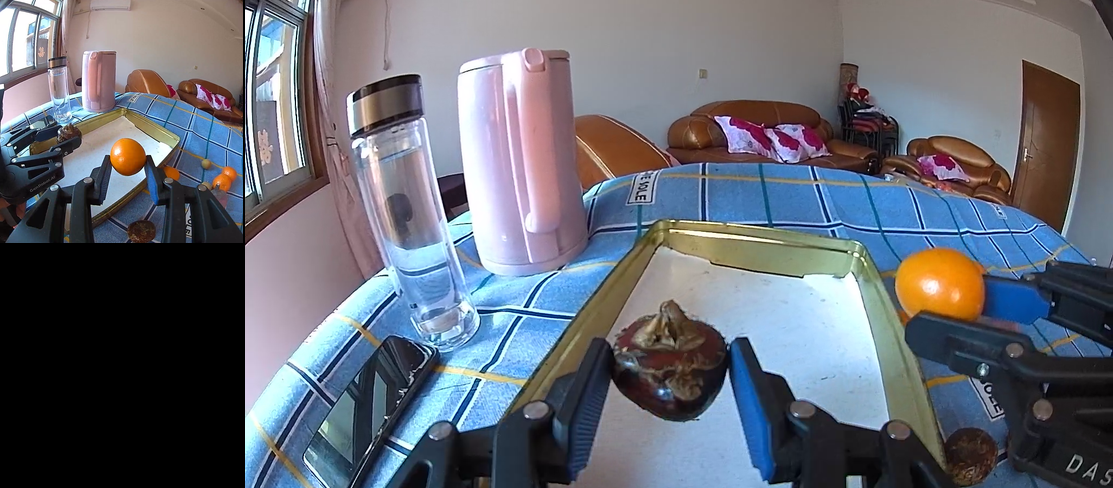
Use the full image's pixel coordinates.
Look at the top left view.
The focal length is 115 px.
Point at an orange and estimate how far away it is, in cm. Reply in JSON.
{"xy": [128, 156], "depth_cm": 9.8}
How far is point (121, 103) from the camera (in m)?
0.450
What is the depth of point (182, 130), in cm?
32.4
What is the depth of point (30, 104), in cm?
101.8
